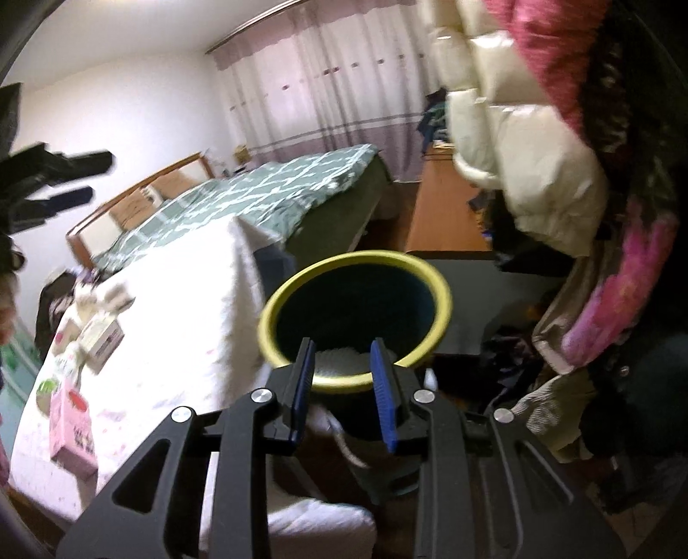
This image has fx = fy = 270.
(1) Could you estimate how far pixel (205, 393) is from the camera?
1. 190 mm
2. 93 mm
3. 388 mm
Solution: 1. 190 mm
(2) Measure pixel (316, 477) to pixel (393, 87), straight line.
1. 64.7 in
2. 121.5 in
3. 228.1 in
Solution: 2. 121.5 in
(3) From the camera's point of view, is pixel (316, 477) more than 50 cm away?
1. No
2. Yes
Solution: 2. Yes
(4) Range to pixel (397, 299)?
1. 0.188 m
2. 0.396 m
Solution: 2. 0.396 m
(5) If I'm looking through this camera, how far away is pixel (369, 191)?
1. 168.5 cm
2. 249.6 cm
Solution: 1. 168.5 cm
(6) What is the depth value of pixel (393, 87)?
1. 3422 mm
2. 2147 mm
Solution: 2. 2147 mm
